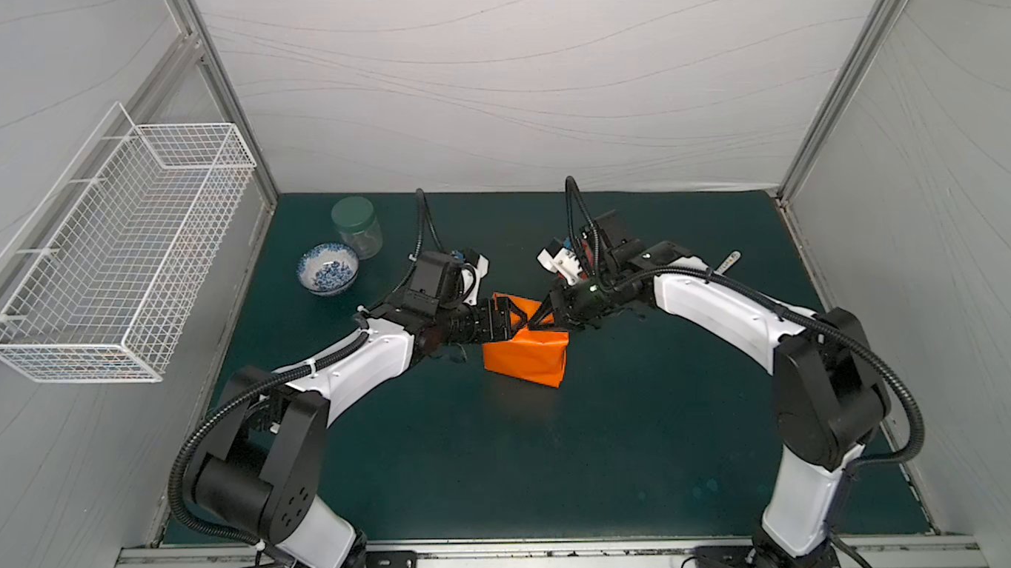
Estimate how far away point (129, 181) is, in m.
0.765
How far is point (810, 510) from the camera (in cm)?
59.1
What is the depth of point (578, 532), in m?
0.795
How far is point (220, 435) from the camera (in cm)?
46.3
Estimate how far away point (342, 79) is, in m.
1.047
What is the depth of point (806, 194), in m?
1.250
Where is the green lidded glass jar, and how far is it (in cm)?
(355, 218), 105.6 cm
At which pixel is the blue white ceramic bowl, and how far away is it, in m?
(327, 269), 1.094 m
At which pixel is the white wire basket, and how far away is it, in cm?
(87, 286), 68.2 cm
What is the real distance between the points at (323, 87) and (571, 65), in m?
0.482
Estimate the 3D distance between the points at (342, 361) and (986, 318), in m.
0.868
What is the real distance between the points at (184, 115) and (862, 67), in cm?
124.3
